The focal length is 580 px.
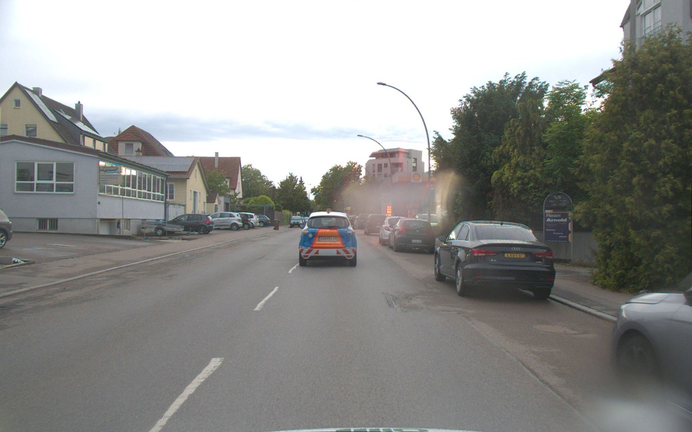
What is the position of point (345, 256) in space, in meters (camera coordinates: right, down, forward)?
(-0.18, 1.17, 16.31)

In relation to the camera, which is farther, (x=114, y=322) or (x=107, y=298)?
(x=107, y=298)

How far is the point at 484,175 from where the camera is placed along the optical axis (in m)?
24.2

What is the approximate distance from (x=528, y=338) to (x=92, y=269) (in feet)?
42.8

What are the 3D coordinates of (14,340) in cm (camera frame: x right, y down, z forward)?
(-420, 152, 725)

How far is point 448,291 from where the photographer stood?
11.4 m

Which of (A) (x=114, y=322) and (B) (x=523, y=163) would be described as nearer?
(A) (x=114, y=322)

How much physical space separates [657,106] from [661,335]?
892 cm

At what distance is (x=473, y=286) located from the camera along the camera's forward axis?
1105 cm

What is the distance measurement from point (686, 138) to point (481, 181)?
12669mm

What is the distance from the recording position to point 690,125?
11.2 metres

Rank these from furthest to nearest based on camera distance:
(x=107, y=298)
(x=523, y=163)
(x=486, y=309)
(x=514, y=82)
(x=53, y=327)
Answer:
(x=514, y=82)
(x=523, y=163)
(x=107, y=298)
(x=486, y=309)
(x=53, y=327)

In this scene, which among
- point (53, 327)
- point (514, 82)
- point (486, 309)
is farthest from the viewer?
point (514, 82)

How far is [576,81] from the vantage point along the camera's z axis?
19.1 metres

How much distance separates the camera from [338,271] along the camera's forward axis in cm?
1529

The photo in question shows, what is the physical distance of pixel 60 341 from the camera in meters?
7.26

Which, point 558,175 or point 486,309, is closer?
point 486,309

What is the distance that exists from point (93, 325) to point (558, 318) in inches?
267

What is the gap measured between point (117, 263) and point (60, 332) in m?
10.8

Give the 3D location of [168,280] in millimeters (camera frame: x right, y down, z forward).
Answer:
(-4354, 1553, 13800)

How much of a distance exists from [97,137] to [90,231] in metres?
30.2

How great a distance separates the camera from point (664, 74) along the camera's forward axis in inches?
453

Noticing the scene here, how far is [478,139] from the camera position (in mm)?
25885
